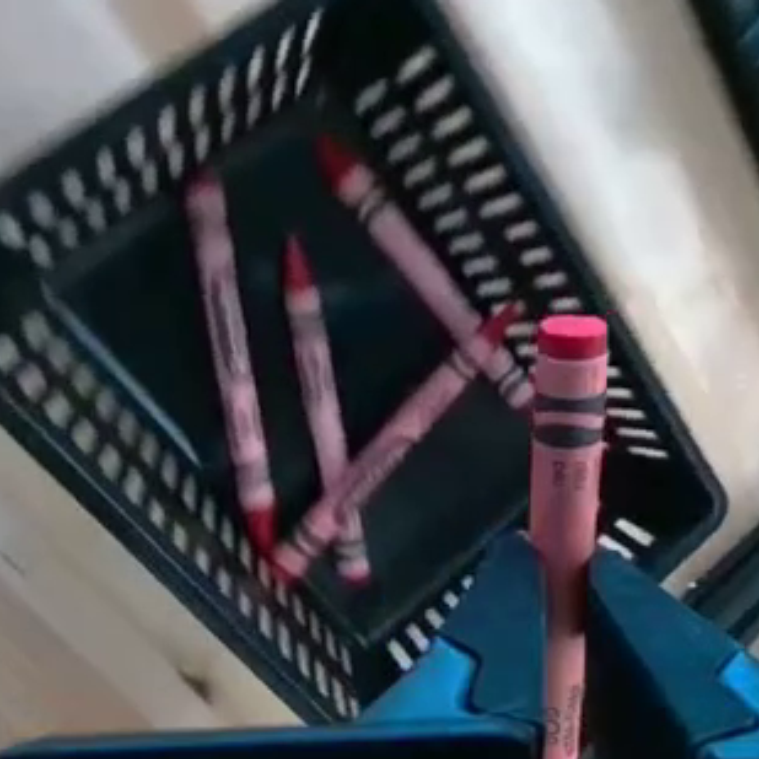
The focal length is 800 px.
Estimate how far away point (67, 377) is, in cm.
18.7
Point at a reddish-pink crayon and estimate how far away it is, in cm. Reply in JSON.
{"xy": [207, 200], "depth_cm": 18.7}
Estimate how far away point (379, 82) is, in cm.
17.6
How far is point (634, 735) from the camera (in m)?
0.07
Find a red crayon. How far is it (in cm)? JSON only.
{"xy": [310, 345], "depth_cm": 20.4}
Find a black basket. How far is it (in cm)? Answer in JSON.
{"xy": [42, 291], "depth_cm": 18.1}
